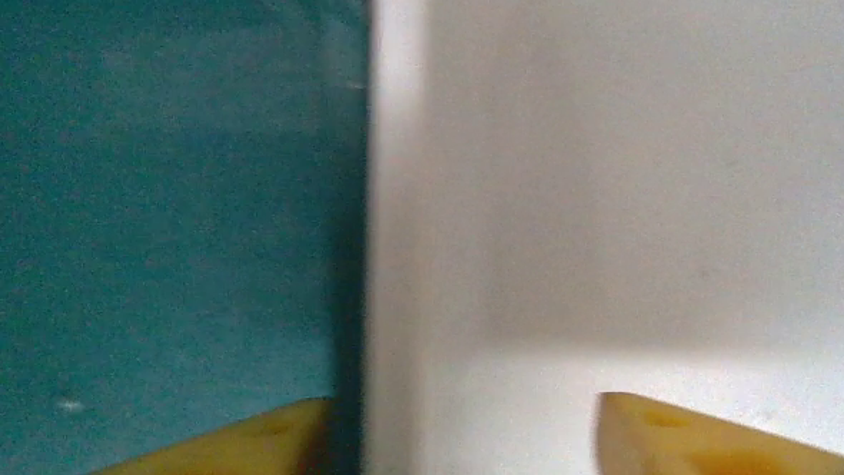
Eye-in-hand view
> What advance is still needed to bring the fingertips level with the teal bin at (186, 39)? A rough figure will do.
8 cm.
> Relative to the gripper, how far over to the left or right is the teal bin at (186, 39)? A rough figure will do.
Left 7 cm.
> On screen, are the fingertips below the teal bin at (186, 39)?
Yes.
